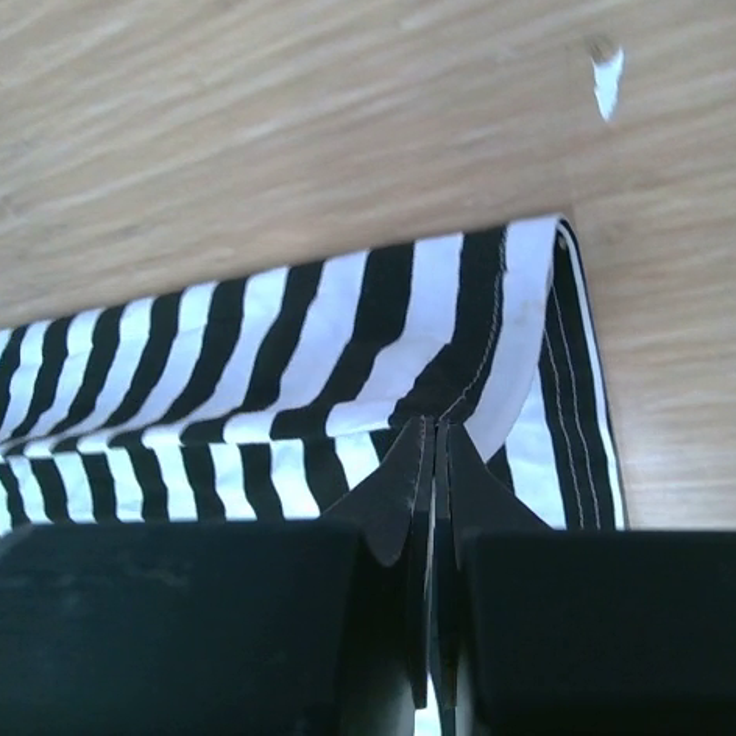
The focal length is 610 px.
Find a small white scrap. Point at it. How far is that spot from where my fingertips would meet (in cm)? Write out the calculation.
Where the fingertips would meet: pixel (435, 435), depth ≈ 14.9 cm
Small white scrap: pixel (608, 69), depth ≈ 19.2 cm
Forward = object depth - fingertip depth = 19.2 - 14.9 = 4.3 cm
Right of the fingertips ≈ 5.4 cm
Down from the fingertips ≈ -11.0 cm
Total distance = √(forward² + right² + down²) = √(4.3² + 5.4² + (-11.0)²) = 13.0 cm
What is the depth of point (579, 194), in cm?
20.4
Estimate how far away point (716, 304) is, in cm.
19.5
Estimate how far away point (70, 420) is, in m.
0.32
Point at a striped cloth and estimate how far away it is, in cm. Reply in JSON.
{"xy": [237, 399], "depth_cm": 26.7}
